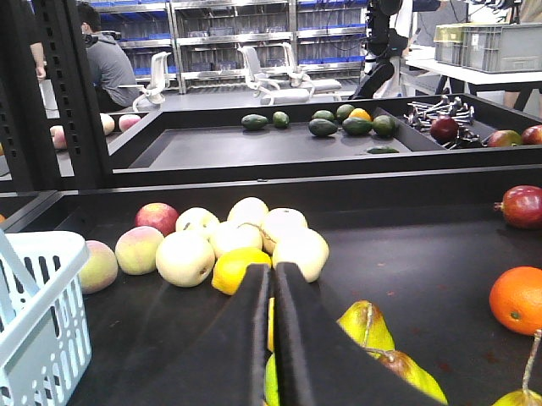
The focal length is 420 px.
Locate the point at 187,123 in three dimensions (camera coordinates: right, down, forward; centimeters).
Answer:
(-31.3, -26.0, 161.3)

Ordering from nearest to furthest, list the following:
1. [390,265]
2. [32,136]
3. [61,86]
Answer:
[390,265], [61,86], [32,136]

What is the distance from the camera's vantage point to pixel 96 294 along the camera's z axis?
62.9 centimetres

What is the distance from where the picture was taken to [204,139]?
1443 mm

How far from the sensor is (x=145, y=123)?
1427mm

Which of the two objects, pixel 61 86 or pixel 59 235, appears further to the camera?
pixel 61 86

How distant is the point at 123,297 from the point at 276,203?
34.7 centimetres

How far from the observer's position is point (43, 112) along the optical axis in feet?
2.90

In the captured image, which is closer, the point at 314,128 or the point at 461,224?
the point at 461,224

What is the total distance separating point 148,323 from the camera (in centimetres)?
56.2

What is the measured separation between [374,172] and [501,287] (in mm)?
460

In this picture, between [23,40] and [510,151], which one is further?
[510,151]

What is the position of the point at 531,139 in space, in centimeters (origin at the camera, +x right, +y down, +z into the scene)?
(64.7, -12.5, 104.1)

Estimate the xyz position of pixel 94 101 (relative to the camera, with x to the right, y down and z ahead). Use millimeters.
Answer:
(-360, -183, 870)

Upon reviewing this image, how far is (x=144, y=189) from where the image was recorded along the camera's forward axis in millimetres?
845

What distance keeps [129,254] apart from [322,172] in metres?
0.46

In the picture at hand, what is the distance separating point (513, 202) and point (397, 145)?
56.1 cm

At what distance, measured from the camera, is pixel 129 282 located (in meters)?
0.66

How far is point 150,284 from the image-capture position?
64.7cm

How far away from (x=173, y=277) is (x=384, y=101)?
1.22 meters

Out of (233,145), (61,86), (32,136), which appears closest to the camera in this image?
(61,86)

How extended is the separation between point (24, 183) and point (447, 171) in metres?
0.86

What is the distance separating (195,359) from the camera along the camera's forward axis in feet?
0.23
